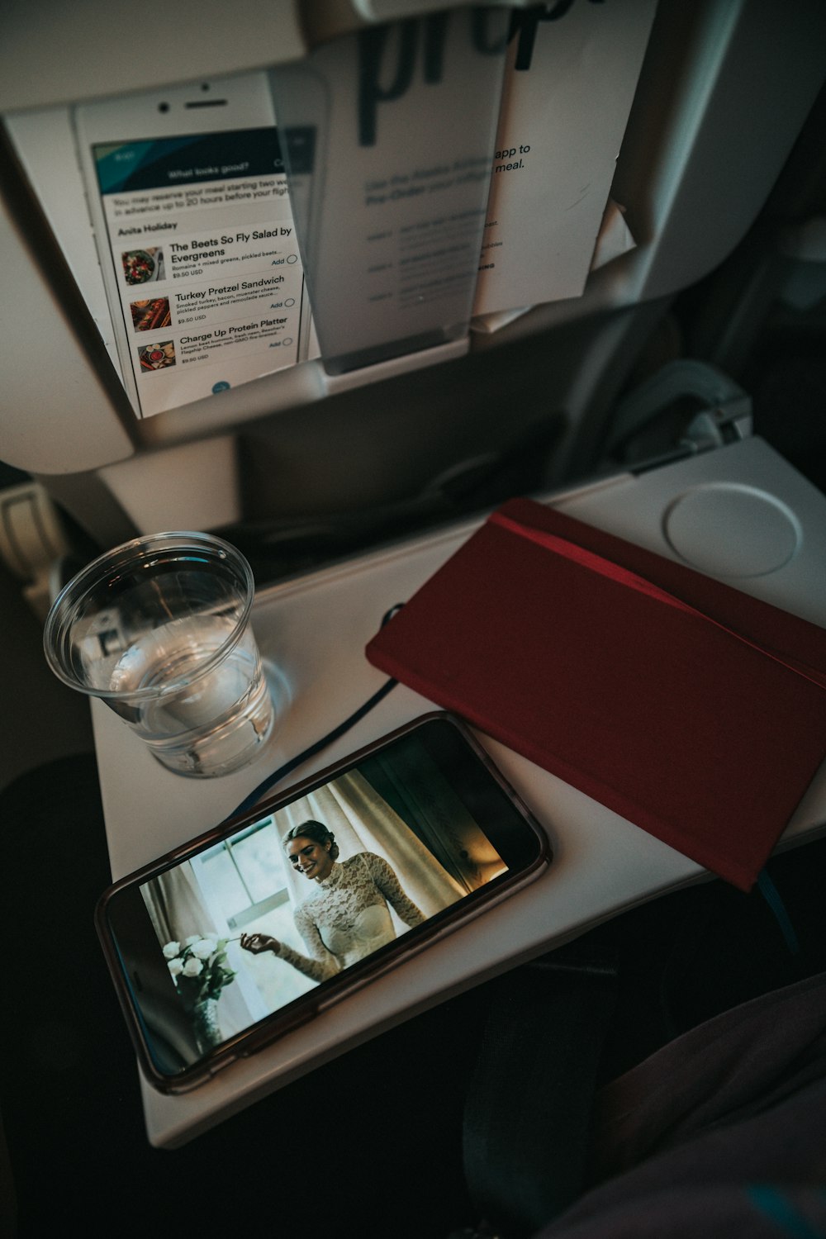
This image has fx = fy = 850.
Prompt: Of the phone case and the clear plastic cup, which one is farther from the camera? Format: JSON
Response: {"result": "clear plastic cup"}

Prompt: Could you tell me how far apart the clear plastic cup @ (170, 649) and the black charging cable @ (322, 741) really are? Measure in centimeters. Format: JSON
Response: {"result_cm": 7.5}

Prompt: Between pixel (287, 138) and the black charging cable, which is at greater depth? Format: JSON
Response: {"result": "black charging cable"}

Prompt: Distance of pixel (144, 948) from the lens? Measure in centimeters. Format: JSON
Response: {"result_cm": 25.3}

Prompt: When you look at this photo, can you tell me which of the two, pixel (235, 27) or pixel (817, 769), is positioned farther away from the camera that took it? Format: JSON
Response: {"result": "pixel (817, 769)"}

Prompt: Say how far pixel (817, 769) is from the phone case @ (326, 897). Measure in centimeters. Format: JSON
Response: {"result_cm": 16.1}

Prompt: Estimate the true distance between pixel (144, 948) and pixel (287, 138). Measure in centimeters. Format: JSON
Response: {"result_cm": 23.9}

